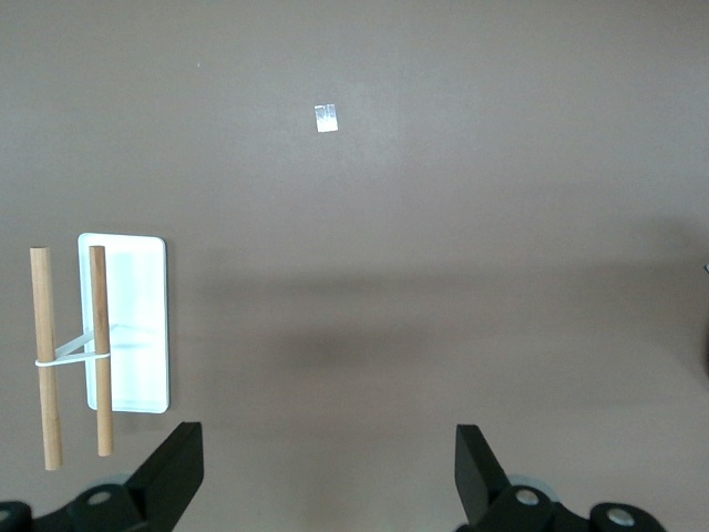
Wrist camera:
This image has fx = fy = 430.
1. Measured from the camera, is pixel (x=240, y=42) farther than pixel (x=541, y=448)? (Y/N)
N
2. Tell me how far into the scene pixel (x=509, y=285) sits, measured from the camera. (in centimetres) Number only.
56.9
3. I want to know how far pixel (x=462, y=194) is from the camera. (in centimetres) Number only.
54.6
4. Could you check if pixel (x=135, y=154) is closer to the camera than 30 centimetres? (Y/N)
N
5. Could you estimate how far pixel (x=104, y=128) is from the camera (centimetres)? Number only.
52.4
